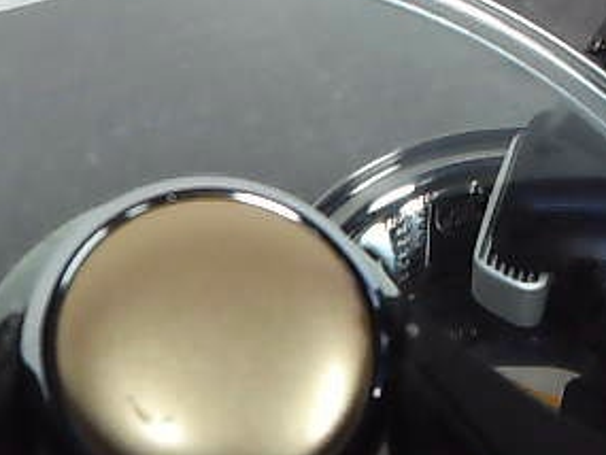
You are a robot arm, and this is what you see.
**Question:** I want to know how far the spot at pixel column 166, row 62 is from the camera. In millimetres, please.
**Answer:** Roughly 742 millimetres from the viewpoint.

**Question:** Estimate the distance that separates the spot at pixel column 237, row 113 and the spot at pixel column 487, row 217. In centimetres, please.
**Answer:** Best guess: 48 centimetres.

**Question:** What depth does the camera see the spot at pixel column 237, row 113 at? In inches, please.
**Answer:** That's 27 inches.

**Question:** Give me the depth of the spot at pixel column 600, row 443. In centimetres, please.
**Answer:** Estimated at 10 centimetres.

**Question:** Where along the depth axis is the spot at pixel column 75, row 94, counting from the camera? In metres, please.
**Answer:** 0.72 metres from the camera.

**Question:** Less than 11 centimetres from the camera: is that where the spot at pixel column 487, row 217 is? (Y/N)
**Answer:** N

